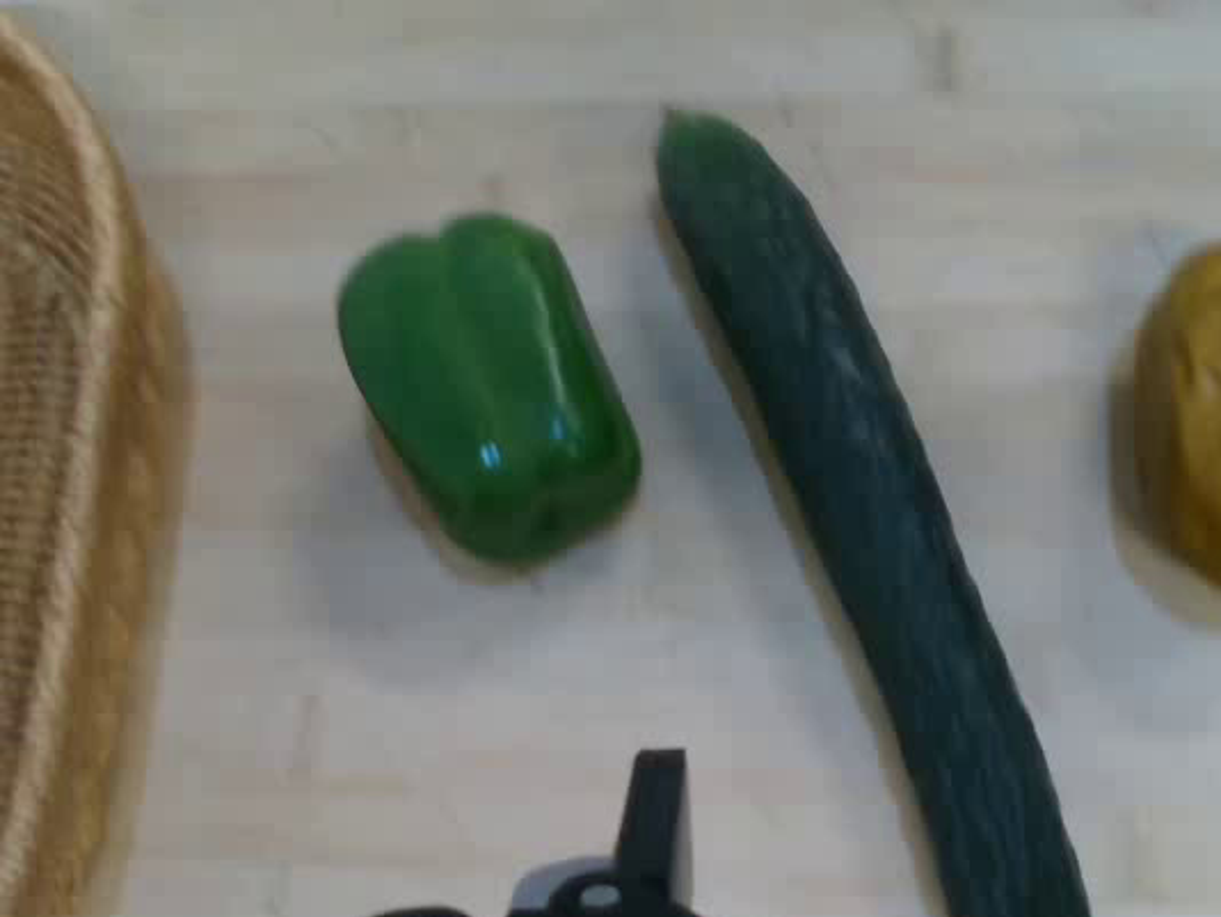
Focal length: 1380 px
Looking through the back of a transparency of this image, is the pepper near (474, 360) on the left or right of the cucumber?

Right

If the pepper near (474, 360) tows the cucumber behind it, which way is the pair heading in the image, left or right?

Left

